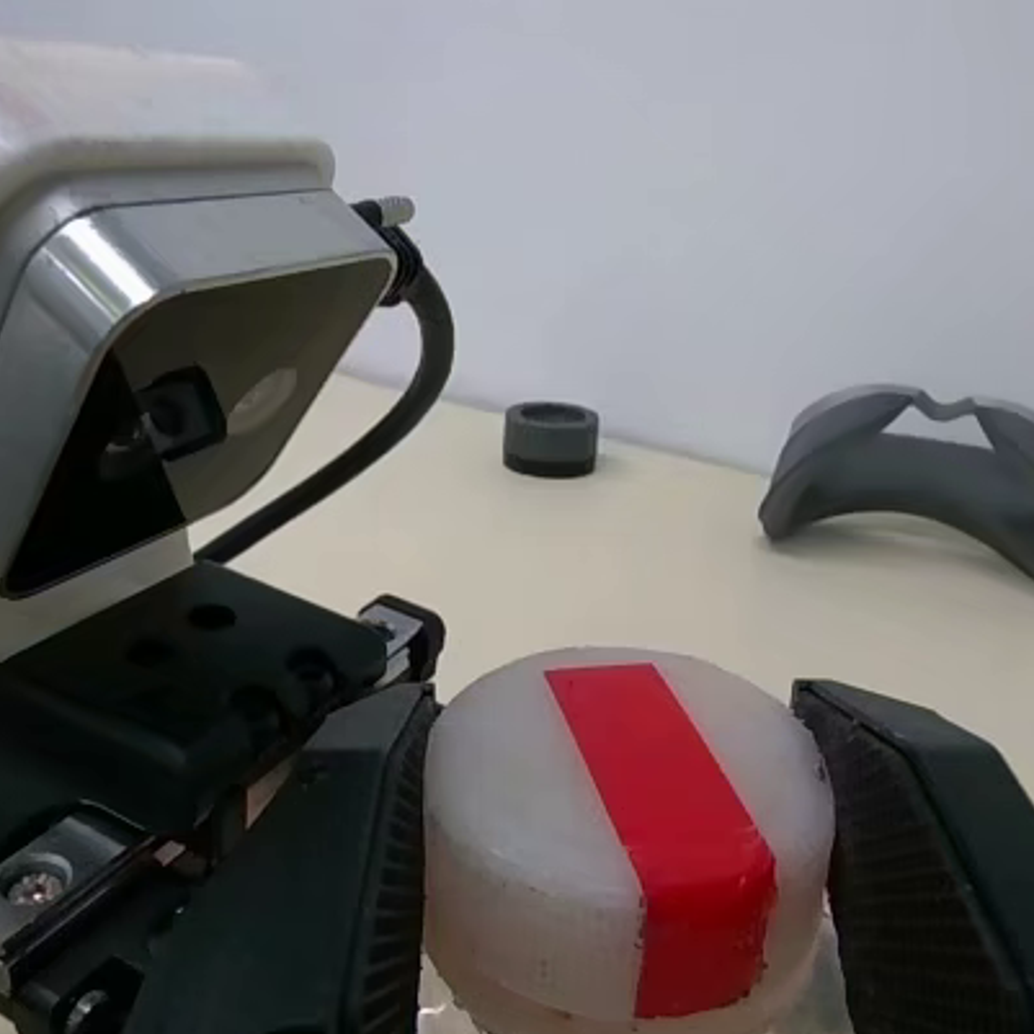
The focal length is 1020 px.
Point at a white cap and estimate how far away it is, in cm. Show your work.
Pixel: (630, 805)
Edge pixels: (429, 863), (826, 863)
Size in pixels = 826 - 429 = 397 px
Actual size ≈ 3.4 cm
Distance from the camera = focal length * actual size / size in pixels = 1020 * 3.4 / 397 = 8.7 cm
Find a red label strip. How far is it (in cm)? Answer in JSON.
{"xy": [697, 852], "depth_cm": 8.0}
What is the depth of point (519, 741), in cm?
9.4
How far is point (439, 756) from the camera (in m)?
0.095
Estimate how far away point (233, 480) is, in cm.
13.5
